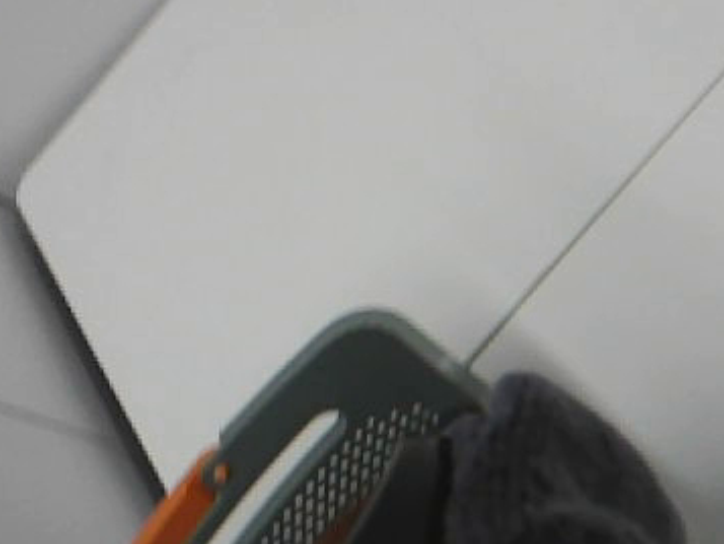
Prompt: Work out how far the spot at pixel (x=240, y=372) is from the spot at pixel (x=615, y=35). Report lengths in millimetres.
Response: Approx. 363 millimetres.

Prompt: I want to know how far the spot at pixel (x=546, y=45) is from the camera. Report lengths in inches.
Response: Approx. 27.1 inches.

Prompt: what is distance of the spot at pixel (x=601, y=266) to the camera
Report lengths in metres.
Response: Approx. 0.626 metres.

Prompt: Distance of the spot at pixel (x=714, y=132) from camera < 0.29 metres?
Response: No.

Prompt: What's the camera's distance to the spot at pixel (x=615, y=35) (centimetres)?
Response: Approx. 65.8 centimetres.

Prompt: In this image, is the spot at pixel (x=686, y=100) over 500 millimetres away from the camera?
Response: Yes.

